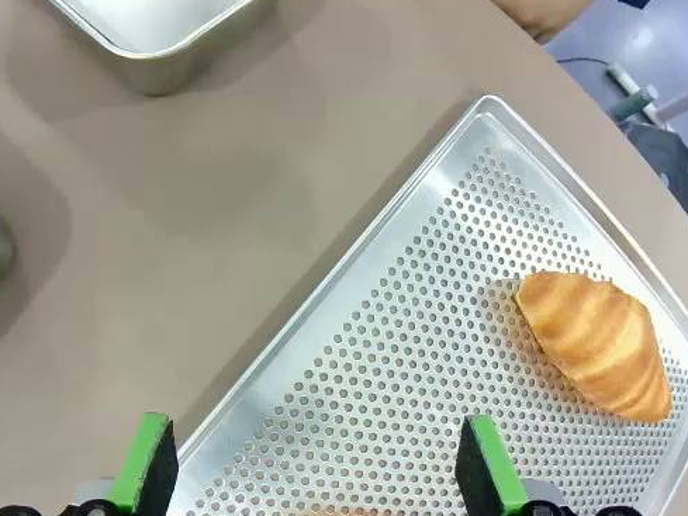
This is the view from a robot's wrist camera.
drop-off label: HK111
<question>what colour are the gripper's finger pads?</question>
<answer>bright green</answer>
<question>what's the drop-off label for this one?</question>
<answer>HK111</answer>
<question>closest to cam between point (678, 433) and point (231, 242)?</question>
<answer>point (231, 242)</answer>
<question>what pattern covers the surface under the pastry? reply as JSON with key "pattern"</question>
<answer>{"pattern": "rows of small round holes"}</answer>
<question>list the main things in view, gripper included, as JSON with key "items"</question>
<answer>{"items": ["croissant", "perforated metal tray", "metal container", "table", "green and black gripper fingers"]}</answer>
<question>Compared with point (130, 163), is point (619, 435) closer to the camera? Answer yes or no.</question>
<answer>no</answer>
